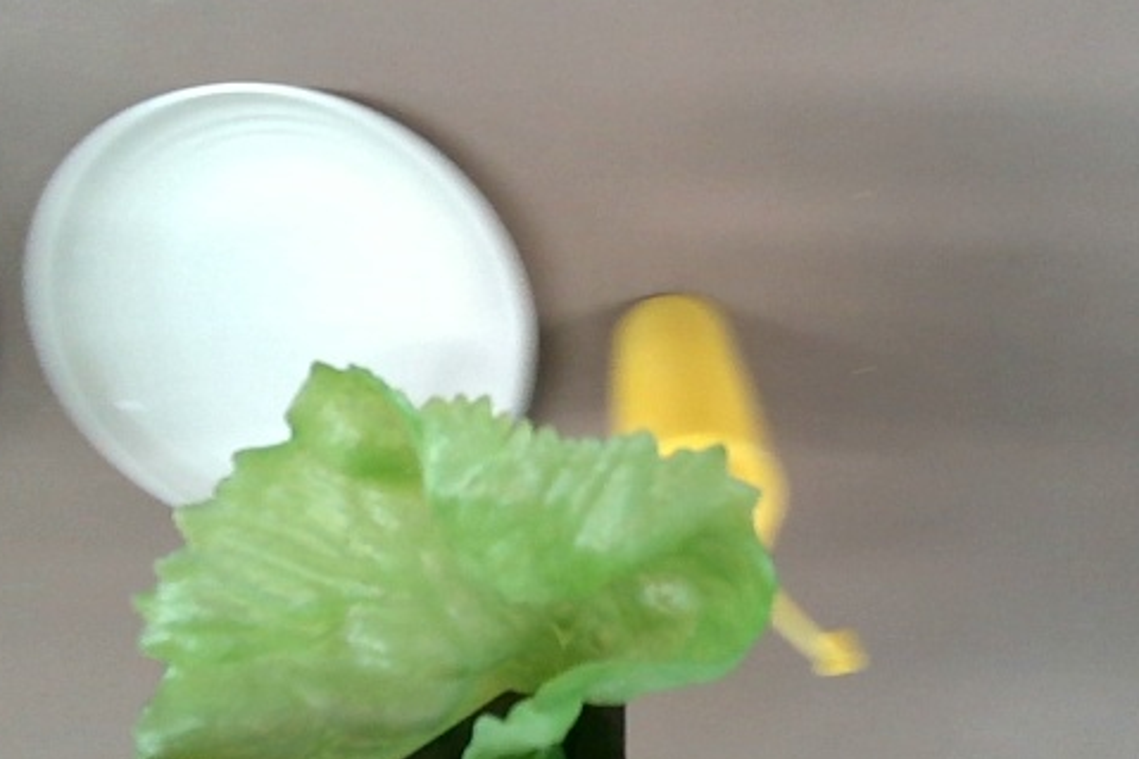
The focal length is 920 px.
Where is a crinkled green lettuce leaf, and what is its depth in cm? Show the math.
Position in the image: (403, 565)
Edge pixels: (167, 559), (701, 680)
Size in the image = √((701 - 167)² + (680 - 559)²) = 548 px
Real size ≈ 8.8 cm
Depth = focal length × real size / size in the image = 920 × 8.8 / 548 = 14.8 cm
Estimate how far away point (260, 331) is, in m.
0.393
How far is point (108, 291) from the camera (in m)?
0.381
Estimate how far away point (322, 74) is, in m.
0.352
